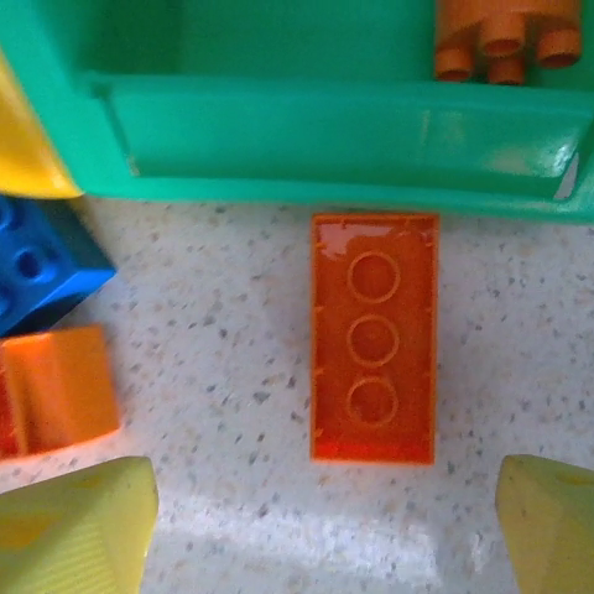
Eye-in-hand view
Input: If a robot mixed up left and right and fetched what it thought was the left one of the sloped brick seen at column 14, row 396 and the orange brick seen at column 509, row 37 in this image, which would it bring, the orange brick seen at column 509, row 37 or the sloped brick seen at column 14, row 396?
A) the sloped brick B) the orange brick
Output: B
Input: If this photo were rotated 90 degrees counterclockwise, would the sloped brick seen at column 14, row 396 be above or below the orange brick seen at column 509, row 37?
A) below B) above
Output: A
